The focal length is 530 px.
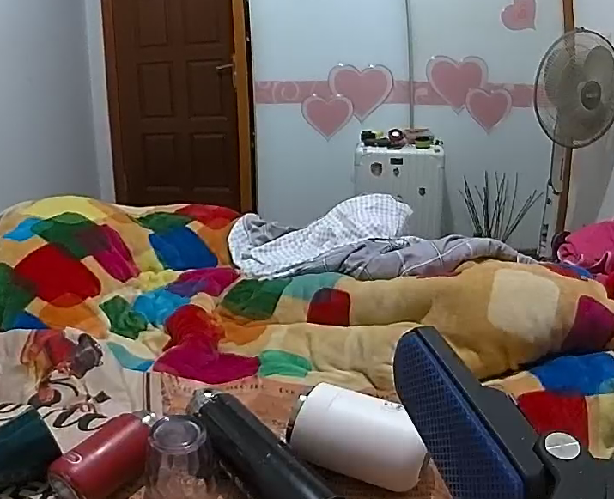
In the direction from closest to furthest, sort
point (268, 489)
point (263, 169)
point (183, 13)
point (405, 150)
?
point (268, 489)
point (405, 150)
point (263, 169)
point (183, 13)

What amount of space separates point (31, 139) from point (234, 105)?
1135 millimetres

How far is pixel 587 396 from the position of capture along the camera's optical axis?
0.711 m

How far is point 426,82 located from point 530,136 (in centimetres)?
54.5

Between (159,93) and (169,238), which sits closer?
(169,238)

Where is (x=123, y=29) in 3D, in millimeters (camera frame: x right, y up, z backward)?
(-1024, 1269, -2742)

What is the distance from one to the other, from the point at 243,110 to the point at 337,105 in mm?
417

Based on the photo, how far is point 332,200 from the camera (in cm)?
239.6

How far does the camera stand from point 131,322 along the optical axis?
3.222 ft

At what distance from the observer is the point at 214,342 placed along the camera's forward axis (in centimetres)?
89.5

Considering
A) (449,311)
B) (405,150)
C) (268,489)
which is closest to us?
(268,489)

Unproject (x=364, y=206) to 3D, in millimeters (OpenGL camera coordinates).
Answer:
(144, 103, -1313)

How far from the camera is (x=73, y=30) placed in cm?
255.5

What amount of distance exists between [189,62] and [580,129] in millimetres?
2086

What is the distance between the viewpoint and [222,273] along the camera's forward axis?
1107 millimetres

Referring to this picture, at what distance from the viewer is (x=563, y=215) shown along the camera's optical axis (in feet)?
7.518

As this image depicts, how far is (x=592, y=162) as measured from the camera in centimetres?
204.6

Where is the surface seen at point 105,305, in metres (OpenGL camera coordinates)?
(-0.382, -0.113, -0.967)

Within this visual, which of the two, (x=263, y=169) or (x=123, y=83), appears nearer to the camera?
(x=263, y=169)

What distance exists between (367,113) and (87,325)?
1.693 metres

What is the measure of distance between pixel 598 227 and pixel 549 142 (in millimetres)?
927

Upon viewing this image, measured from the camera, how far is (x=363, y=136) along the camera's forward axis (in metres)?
2.127
